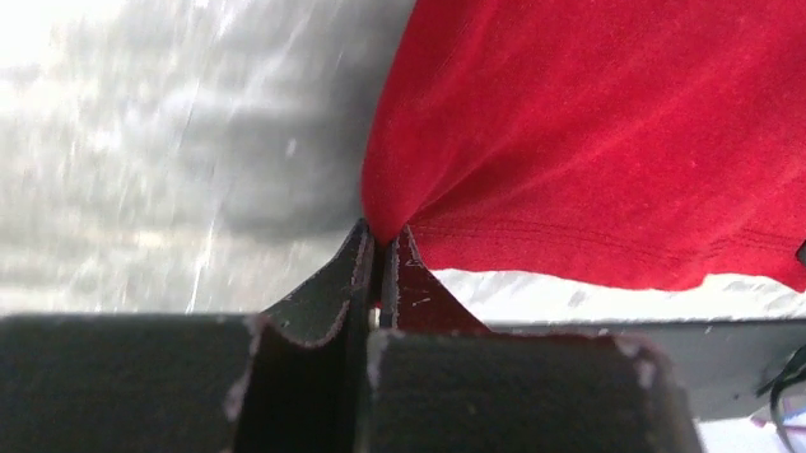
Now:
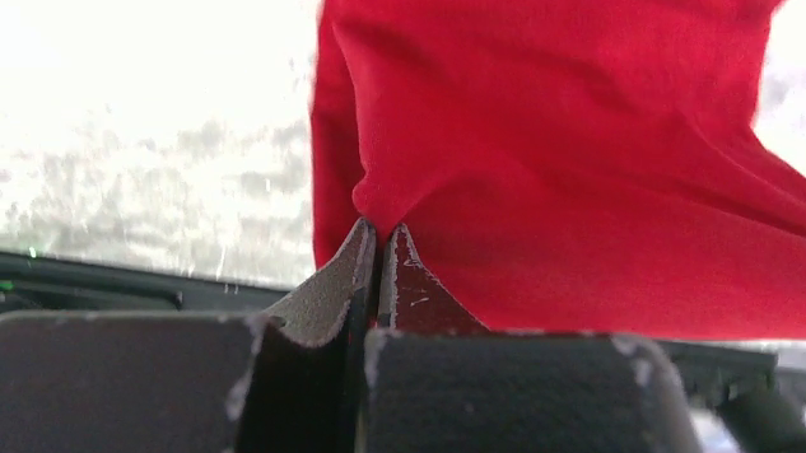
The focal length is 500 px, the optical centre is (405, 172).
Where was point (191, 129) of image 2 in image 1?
[89, 10]
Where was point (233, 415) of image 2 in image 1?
on the gripper
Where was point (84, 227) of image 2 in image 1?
out of view
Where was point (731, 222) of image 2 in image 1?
out of view
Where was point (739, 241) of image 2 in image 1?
out of view
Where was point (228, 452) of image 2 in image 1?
on the gripper
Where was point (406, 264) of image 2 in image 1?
on the gripper
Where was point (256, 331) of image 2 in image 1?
on the gripper
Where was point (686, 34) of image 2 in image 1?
out of view
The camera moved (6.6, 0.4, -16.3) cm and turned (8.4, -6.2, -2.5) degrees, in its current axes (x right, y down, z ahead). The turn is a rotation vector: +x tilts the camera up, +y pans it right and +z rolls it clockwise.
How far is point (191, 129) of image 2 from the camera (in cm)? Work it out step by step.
Match in image 1: (89, 10)
Lens distortion: small
Corrected for the turn = (89, 10) rotated by (-8.4, 6.2, 2.5) degrees = (175, 84)
Disparity in y = 84 - 129 = -45 px
Pixels from centre = 84 - 172 = -88 px
Depth = (focal length * move down - pixels from centre * move ahead) / disparity = (500 * 0.4 - (-88) * (-16.3)) / (-45) = (200 - 1434.4) / (-45) = -1234.4 / (-45) = 27.4 cm
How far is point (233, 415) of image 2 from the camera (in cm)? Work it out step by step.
Match in image 1: it moves with the camera, so can't triangulate
Estimated depth ~ 3.2 cm
